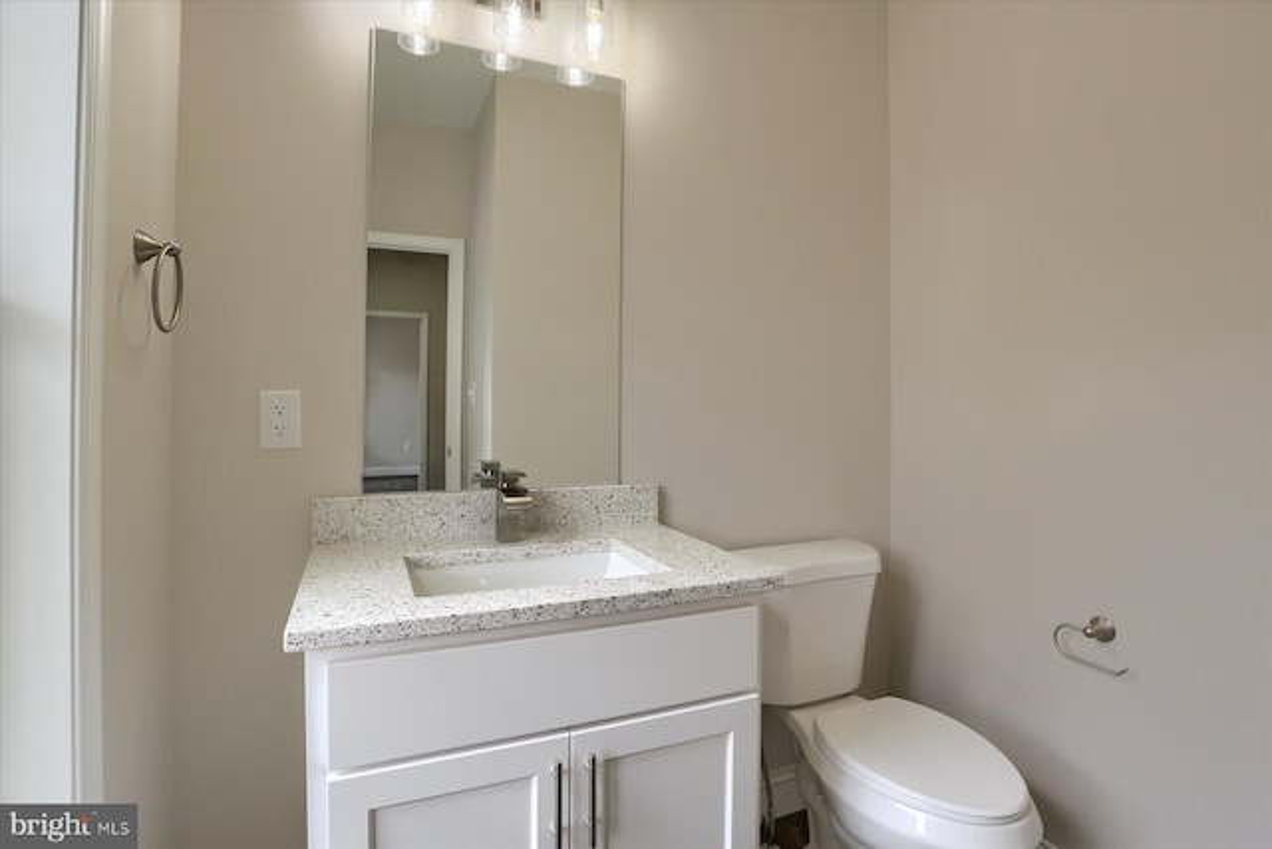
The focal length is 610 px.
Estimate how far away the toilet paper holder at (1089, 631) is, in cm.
133.9
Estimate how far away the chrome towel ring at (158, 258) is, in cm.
100.4
